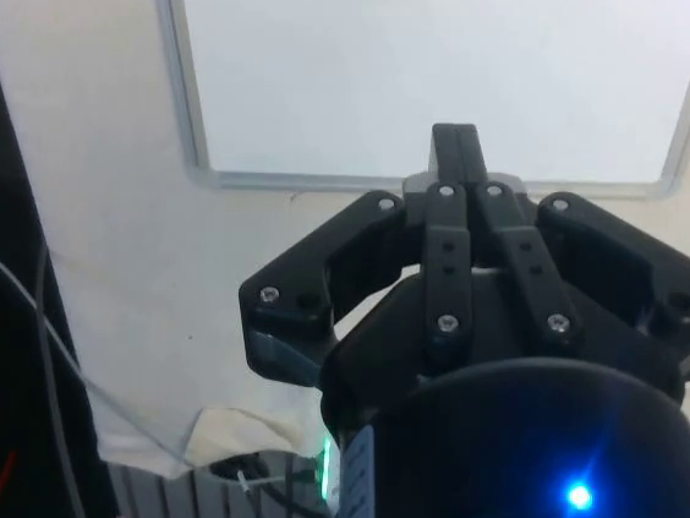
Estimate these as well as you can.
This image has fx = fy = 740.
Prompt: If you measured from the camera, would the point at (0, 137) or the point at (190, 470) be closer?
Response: Going with the point at (0, 137).

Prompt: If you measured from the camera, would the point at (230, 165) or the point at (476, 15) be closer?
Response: Going with the point at (476, 15).

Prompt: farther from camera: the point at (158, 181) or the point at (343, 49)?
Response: It's the point at (158, 181).

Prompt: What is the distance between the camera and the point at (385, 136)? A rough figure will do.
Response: The camera is 58 cm from the point at (385, 136).

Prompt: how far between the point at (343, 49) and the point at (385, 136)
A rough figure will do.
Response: approx 8 cm

